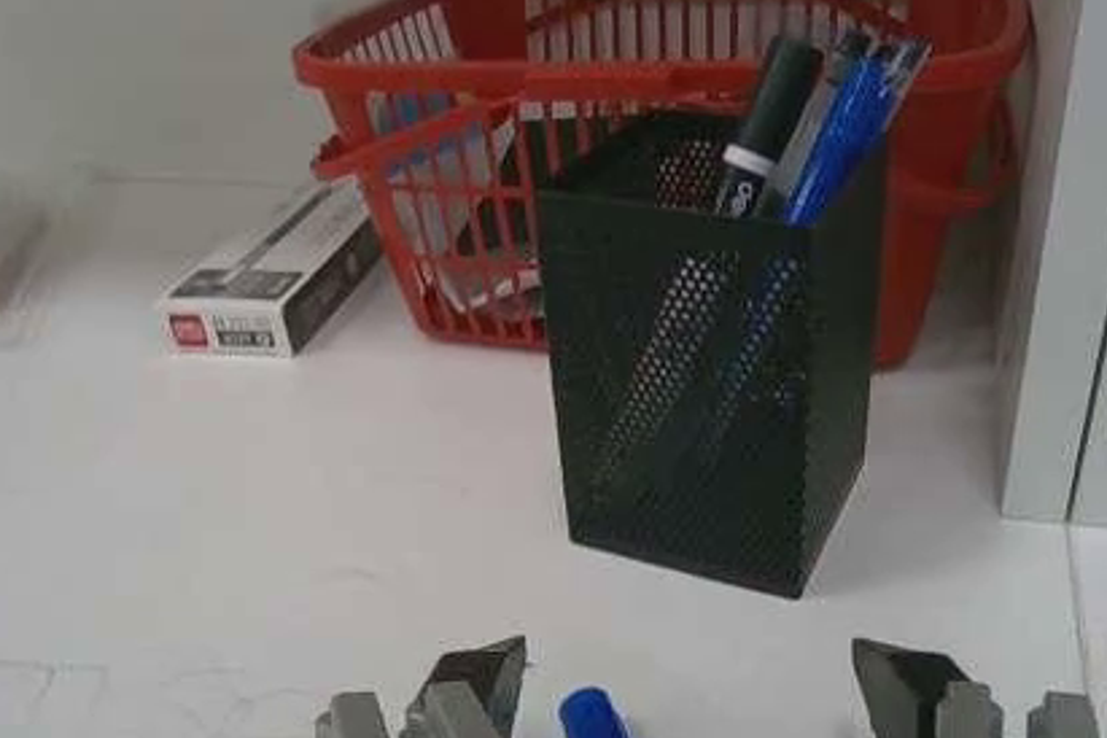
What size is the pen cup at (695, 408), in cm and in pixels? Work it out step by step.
Physical span ~ 12.8 cm
Edges: (682, 568), (719, 120)
Apparent span = sqrt((719 - 682)**2 + (568 - 120)**2) = 450 px
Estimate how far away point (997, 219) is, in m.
0.42
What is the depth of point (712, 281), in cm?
24.7
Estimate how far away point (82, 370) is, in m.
0.42
